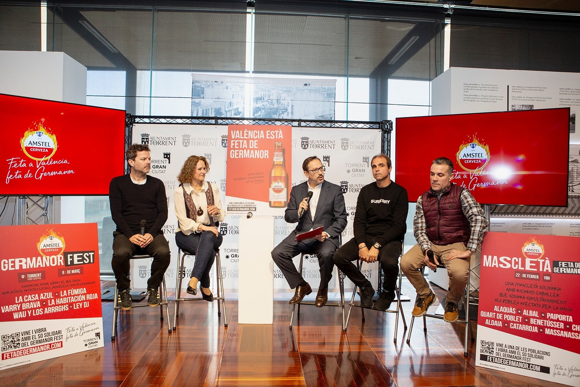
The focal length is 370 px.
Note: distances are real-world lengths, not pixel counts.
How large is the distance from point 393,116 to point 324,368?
3.92m

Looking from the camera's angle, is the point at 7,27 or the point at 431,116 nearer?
the point at 431,116

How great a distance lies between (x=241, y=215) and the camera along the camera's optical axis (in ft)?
13.4

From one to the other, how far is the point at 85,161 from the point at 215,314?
6.36ft

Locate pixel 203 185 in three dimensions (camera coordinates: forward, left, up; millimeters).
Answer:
(3398, 796, 69)

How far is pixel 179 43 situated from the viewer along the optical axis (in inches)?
205

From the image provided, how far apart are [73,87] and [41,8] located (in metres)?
1.82

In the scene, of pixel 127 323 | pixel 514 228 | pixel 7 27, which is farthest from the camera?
pixel 7 27

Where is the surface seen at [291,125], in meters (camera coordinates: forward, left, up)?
(4.16, -0.02, 0.76)

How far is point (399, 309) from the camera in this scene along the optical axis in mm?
3207

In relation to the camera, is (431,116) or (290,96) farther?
(290,96)

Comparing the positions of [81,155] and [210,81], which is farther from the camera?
[210,81]

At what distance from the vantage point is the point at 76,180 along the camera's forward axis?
3539 millimetres

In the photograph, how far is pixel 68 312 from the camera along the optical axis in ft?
8.09

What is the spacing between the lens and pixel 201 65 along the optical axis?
5.24 m

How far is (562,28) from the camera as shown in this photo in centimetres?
547

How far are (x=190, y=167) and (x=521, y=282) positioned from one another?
8.66ft

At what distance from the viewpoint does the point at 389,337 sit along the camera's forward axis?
9.24 feet

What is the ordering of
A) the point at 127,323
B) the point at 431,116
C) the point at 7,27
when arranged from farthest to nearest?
the point at 7,27 → the point at 431,116 → the point at 127,323

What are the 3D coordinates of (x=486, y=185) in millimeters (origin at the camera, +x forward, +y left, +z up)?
(3551, -1883, 72)

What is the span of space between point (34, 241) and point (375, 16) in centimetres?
514

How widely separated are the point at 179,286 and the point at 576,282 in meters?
2.79

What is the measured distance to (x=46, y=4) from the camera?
5145mm
